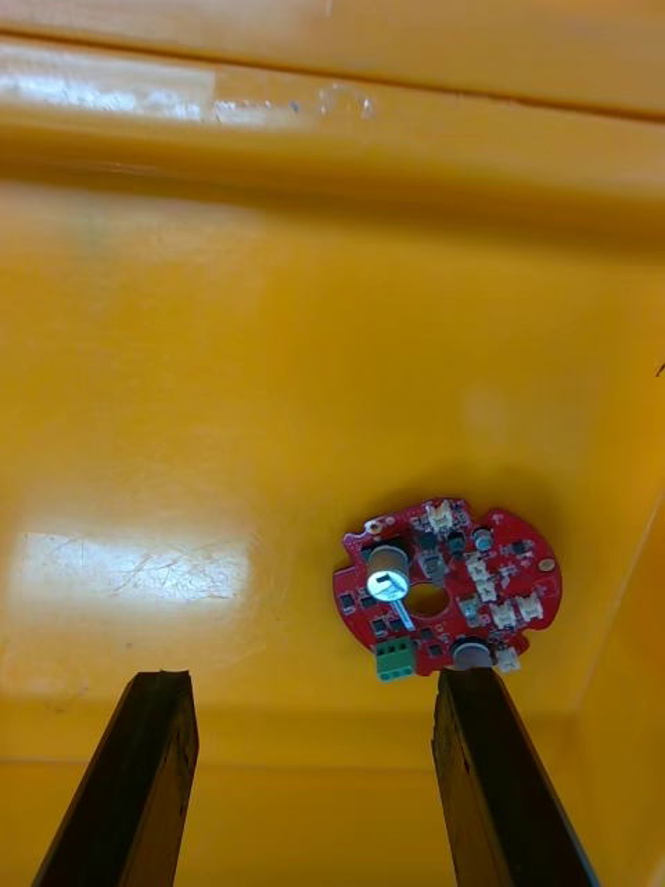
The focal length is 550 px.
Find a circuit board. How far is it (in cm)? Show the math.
Pixel: (495, 577)
Endpoints: (334, 593), (561, 578)
Apparent size = √((561 - 334)² + (593 - 578)²) = 227 px
Real size ≈ 9.1 cm
Depth = focal length · real size / apparent size = 550 · 9.1 / 227 = 22.0 cm
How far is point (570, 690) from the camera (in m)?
0.261
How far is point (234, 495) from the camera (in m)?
0.211
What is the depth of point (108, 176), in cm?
16.5
